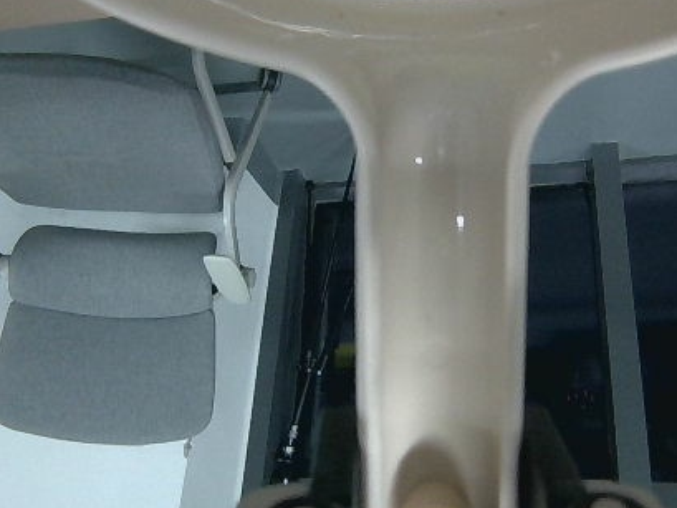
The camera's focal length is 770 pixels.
As far as I can tell, the spot at [644, 164] is 1.77 m from the camera.
From the spot at [68, 361] to the spot at [262, 373] it is 0.41 m.
Straight-line distance, the spot at [313, 20] to the spot at [27, 250]: 1.38 m.
The spot at [527, 81] is at a depth of 0.14 m.
The z-distance from the camera to the spot at [27, 250] is 1.42 m.
The z-distance from the camera to the spot at [638, 257] is 1.72 m.
